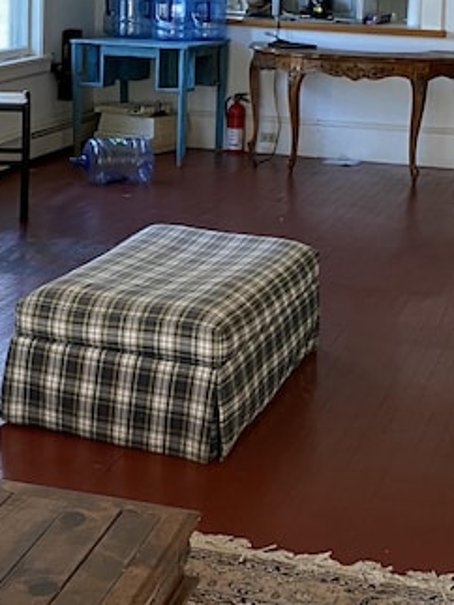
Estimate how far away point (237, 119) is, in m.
8.789
